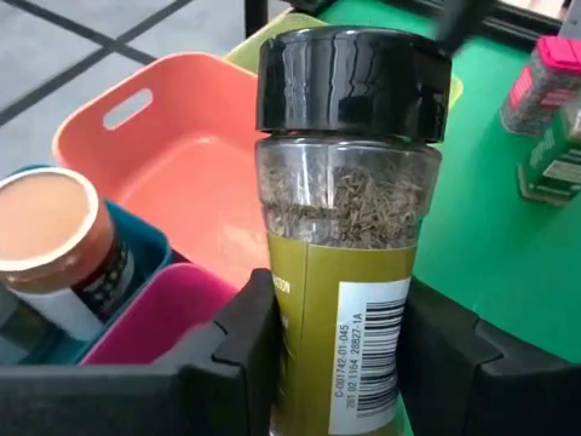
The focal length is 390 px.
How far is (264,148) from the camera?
8.3cm

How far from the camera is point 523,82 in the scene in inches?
14.87

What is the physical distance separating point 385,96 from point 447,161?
1.084ft

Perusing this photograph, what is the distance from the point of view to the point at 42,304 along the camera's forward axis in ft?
0.636

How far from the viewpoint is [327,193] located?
0.074 m

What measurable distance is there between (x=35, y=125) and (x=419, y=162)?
1772 millimetres

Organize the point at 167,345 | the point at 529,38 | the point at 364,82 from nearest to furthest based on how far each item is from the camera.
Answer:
1. the point at 364,82
2. the point at 167,345
3. the point at 529,38

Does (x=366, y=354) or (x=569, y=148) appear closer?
(x=366, y=354)

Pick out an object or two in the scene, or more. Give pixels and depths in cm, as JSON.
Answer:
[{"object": "black-lidded jar", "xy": [347, 218], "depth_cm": 7.5}]

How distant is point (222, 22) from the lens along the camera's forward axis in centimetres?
197.5

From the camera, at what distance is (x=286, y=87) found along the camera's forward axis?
76 millimetres

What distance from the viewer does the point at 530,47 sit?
48.4 centimetres

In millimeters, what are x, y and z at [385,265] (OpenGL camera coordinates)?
(19, -9, -77)

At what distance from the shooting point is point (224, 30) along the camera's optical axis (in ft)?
6.341

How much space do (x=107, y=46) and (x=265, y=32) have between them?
176.3 cm

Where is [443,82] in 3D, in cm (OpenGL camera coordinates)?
(3.1, 2.7, -7.8)

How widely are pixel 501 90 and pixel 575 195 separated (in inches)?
6.68

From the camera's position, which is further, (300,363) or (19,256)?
(19,256)
